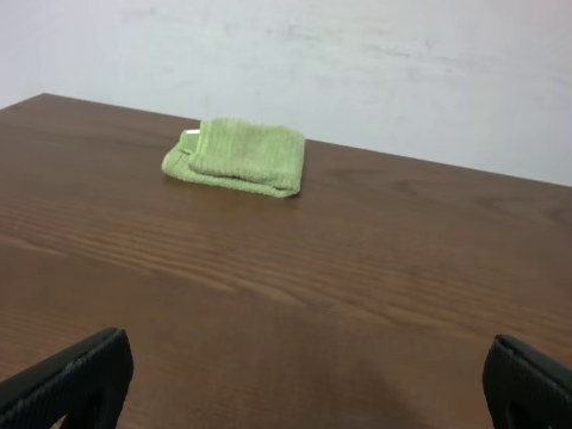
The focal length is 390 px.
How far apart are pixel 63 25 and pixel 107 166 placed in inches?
11.67

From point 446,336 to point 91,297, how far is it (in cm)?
28.9

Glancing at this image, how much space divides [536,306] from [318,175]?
29.4 centimetres

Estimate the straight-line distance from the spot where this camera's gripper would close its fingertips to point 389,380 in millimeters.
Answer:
209

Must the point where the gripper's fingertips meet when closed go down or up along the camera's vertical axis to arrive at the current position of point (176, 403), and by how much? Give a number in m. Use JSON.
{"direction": "down", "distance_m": 0.086}

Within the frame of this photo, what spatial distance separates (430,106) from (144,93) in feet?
1.511

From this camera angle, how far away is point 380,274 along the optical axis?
367mm

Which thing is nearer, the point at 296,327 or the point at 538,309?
the point at 296,327

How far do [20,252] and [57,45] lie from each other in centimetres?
44.0

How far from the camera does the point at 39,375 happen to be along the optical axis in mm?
69

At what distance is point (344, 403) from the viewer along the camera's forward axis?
256mm

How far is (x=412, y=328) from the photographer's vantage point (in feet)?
1.032

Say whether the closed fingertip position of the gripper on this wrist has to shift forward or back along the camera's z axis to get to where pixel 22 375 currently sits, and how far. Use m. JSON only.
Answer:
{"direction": "back", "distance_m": 0.026}

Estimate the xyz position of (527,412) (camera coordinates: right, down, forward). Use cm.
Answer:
(5.0, 4.1, 7.7)

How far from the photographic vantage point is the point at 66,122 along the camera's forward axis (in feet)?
1.942

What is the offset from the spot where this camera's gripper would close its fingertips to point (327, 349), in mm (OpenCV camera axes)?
(27, 69, 196)

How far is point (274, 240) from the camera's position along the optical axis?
0.398 m

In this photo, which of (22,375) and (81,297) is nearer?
(22,375)

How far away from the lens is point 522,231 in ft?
1.484

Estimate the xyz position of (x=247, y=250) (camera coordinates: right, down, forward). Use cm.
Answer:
(-3.7, 3.5, 37.9)

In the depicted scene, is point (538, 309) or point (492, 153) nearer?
point (538, 309)

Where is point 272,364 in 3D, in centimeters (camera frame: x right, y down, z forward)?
(-0.9, 10.7, 27.7)

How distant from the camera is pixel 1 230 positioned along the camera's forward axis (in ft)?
1.228

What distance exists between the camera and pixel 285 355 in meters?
0.284

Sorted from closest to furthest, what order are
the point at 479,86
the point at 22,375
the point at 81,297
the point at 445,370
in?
the point at 22,375 < the point at 445,370 < the point at 81,297 < the point at 479,86

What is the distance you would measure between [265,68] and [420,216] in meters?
0.326

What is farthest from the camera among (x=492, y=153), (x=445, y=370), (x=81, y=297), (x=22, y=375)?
(x=492, y=153)
